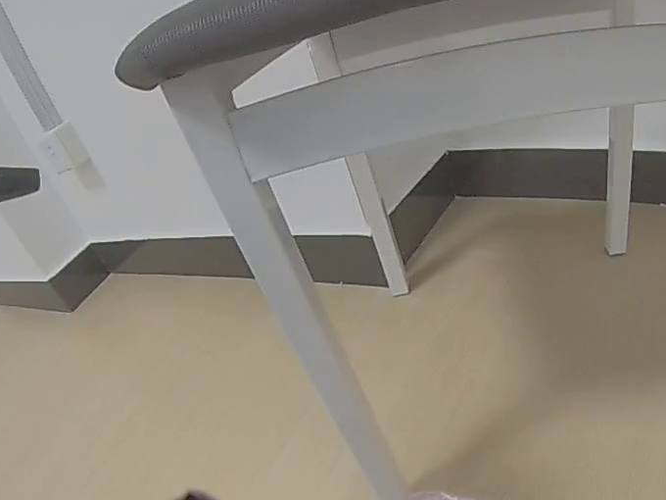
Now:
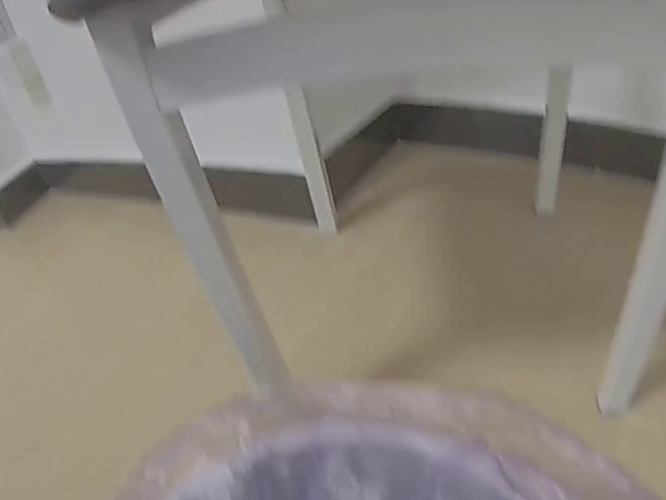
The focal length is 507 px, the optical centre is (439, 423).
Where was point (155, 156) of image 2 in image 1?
[245, 227]
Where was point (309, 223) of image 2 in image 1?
[380, 285]
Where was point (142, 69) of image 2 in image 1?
[227, 134]
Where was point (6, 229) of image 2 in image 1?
[69, 314]
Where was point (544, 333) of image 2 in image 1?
[640, 379]
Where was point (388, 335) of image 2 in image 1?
[479, 396]
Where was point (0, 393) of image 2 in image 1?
[77, 479]
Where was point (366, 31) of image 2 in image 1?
[474, 79]
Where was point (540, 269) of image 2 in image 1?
[624, 312]
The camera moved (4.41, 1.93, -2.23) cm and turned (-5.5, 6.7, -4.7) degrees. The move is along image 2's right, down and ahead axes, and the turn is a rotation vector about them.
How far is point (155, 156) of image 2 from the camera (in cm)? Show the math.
Match in image 1: (245, 227)
Lens distortion: too large to triangulate
Depth: about 26.3 cm
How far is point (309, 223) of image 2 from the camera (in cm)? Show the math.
Match in image 1: (380, 285)
Lens distortion: too large to triangulate
Depth: about 74.7 cm
